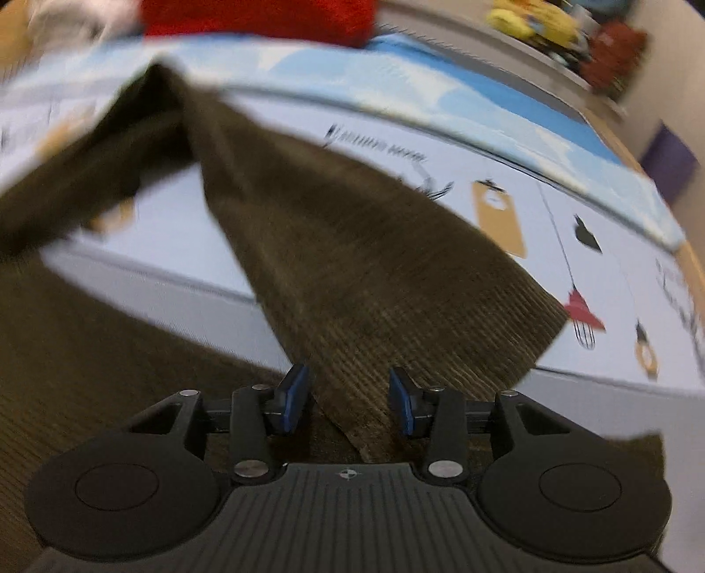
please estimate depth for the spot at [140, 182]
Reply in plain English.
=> 24.9 centimeters from the camera.
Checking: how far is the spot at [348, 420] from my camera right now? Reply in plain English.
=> Estimated at 14.5 centimeters.
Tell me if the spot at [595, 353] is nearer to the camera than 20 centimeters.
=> nope
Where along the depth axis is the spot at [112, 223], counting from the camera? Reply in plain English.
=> Roughly 22.2 centimeters from the viewpoint.
